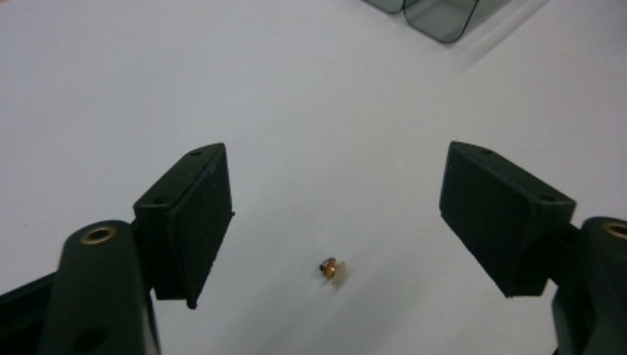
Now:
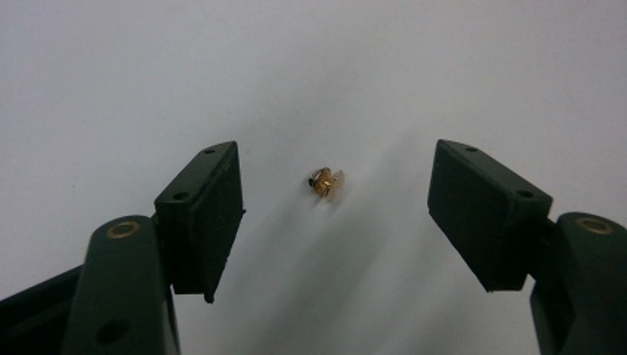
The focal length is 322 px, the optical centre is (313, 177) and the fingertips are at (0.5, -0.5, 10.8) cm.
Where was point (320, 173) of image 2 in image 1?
[328, 261]
